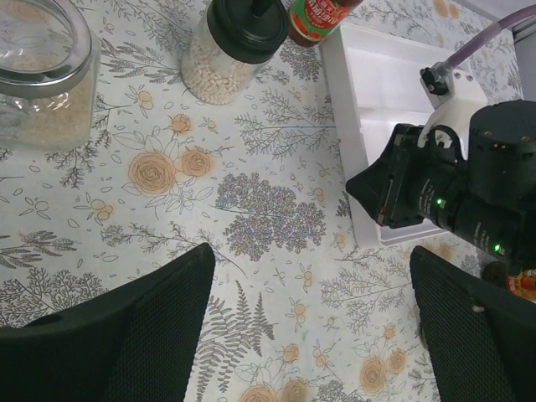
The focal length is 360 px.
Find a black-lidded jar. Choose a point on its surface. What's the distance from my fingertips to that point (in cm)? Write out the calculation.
Where the fingertips would meet: at (313, 250), depth ≈ 14.9 cm
Black-lidded jar: at (239, 38), depth ≈ 27.4 cm
Forward = object depth − fingertip depth = 27.4 − 14.9 = 12.5 cm
Right of the fingertips ≈ -5.9 cm
Down from the fingertips ≈ -14.7 cm
Distance = √(forward² + right² + down²) = √(12.5² + (-5.9)² + (-14.7)²) = 20.2 cm
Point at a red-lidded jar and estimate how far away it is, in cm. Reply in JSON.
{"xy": [315, 23], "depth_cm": 40.0}
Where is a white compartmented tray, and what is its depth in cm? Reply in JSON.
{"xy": [374, 60], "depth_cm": 51.4}
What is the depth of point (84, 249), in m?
0.282
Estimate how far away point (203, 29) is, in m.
0.287
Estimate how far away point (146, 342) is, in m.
0.088
